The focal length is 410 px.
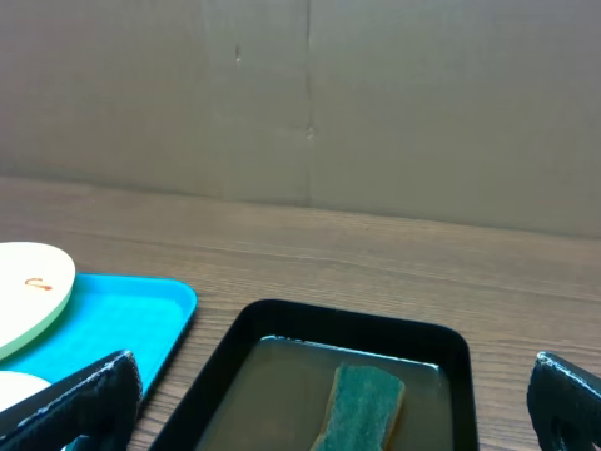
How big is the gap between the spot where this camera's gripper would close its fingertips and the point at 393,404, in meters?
0.215

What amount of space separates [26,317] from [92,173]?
40.7cm

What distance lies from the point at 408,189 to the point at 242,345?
0.361 m

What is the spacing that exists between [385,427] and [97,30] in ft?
2.144

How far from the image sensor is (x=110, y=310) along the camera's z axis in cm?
41.8

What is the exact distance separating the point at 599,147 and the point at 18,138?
0.924 metres

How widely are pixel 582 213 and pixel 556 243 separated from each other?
0.058m

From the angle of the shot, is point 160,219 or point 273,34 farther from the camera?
point 160,219

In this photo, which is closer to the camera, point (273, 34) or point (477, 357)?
point (477, 357)

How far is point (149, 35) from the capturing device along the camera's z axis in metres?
0.599

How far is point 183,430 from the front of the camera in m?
0.268

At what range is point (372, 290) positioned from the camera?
0.448 m

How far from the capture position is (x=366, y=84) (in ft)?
1.794

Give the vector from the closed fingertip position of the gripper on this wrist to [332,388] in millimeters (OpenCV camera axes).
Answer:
(17, 87, 206)

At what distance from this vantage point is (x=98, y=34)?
0.620 meters

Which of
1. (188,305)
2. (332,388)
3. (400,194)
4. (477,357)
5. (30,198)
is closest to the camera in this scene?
(332,388)

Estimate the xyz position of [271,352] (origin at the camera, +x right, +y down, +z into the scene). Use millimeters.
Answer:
(-25, 111, 357)

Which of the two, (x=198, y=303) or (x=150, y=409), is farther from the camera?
(x=198, y=303)

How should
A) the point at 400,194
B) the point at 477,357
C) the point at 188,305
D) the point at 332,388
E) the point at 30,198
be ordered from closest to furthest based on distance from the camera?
the point at 332,388
the point at 477,357
the point at 188,305
the point at 400,194
the point at 30,198

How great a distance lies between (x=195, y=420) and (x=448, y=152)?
0.457 m

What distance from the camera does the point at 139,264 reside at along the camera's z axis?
0.501 meters

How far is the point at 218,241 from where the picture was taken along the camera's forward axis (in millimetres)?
556

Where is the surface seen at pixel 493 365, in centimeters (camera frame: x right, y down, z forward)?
(17.0, 12.2, 34.2)

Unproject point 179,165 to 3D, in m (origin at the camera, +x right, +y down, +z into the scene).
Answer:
(-0.197, -0.098, 0.686)

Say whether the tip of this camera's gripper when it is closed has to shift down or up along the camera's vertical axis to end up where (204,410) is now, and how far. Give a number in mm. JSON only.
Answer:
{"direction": "down", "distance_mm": 95}

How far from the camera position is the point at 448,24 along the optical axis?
1.597ft

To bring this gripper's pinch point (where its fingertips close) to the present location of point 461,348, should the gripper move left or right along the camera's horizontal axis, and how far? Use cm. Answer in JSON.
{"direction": "right", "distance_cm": 11.8}
